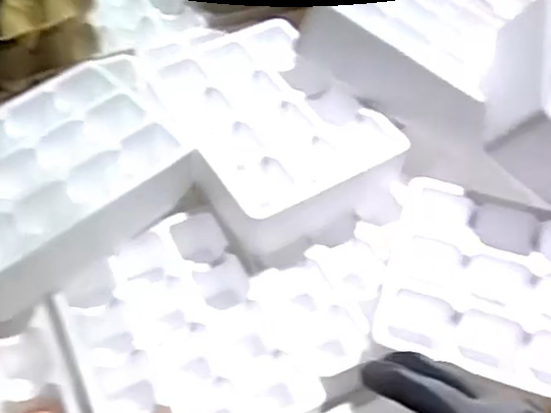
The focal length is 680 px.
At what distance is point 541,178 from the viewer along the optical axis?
62.6 centimetres

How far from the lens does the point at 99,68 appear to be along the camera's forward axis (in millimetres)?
742

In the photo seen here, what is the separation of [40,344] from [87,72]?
0.982 feet

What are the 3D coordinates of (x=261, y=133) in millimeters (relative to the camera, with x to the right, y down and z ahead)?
(-15, -75, 694)

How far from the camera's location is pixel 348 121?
718mm

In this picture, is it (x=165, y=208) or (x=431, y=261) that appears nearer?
(x=431, y=261)

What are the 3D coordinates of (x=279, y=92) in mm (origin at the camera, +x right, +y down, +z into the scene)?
(4, -122, 720)

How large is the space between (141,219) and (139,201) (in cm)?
2.6

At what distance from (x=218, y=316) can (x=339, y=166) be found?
0.196 m

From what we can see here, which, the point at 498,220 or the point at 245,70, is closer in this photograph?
the point at 498,220

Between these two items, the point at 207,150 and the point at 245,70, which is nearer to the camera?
the point at 207,150

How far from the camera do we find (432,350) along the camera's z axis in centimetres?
56.9

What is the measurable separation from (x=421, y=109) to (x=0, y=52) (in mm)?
462

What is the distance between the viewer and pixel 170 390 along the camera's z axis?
638mm

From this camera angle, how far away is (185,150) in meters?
0.659

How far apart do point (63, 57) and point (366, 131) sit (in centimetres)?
35.6

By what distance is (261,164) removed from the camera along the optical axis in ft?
2.208

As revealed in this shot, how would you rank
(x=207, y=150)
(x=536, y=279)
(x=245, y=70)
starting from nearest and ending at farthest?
1. (x=536, y=279)
2. (x=207, y=150)
3. (x=245, y=70)

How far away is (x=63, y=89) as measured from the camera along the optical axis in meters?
0.729

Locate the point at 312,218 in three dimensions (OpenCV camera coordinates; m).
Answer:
(0.037, 0.012, 0.684)

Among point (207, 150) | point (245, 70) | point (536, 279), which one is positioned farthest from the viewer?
point (245, 70)

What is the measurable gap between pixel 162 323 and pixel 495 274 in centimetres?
31.7

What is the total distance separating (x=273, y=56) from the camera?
30.36 inches
